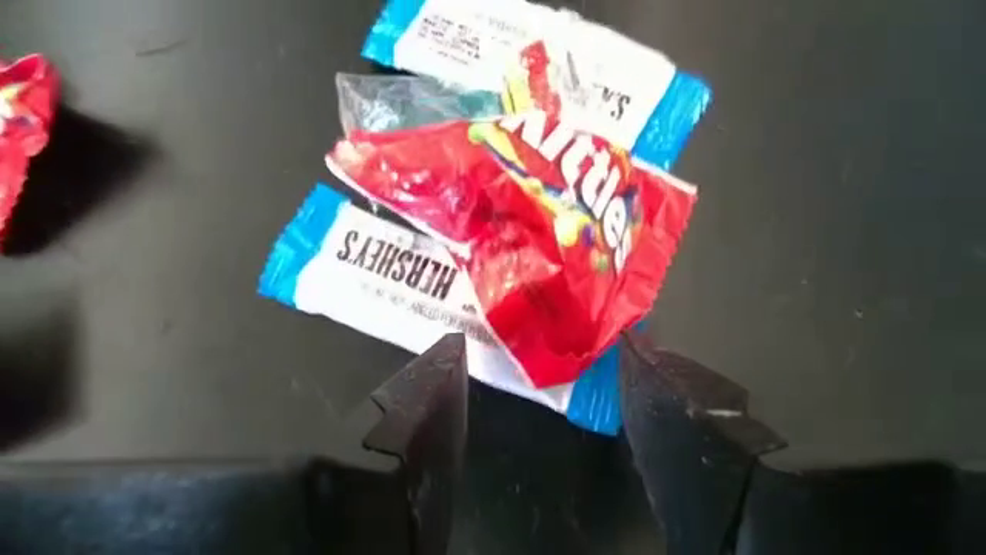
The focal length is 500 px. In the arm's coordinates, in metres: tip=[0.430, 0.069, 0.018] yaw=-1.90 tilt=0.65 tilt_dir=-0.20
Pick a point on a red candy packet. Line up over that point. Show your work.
Red candy packet: pixel (560, 218)
Where the gripper would land: (538, 359)
Offset right in the image ≈ 0.005 m
Offset up in the image ≈ 0.025 m
Image right, in the arm's axes = (cos(yaw), sin(yaw)) = (cos(-1.90), sin(-1.90)) = (-0.323, -0.946)
Image up, in the arm's axes = (-sin(yaw), cos(yaw)) = (0.946, -0.323)
Move = offset right × image right + offset up × image up = 0.005 × (-0.323, -0.946) + 0.025 × (0.946, -0.323) = (0.022, -0.013) m
Target = tip + move = (0.430, 0.069) + (0.022, -0.013) = (0.452, 0.056) m
Length of the move = √(0.022² + (-0.013)²) = 0.026 m
Already lined up (within 0.02 m)? 0.026 ≥ 0.02, so no
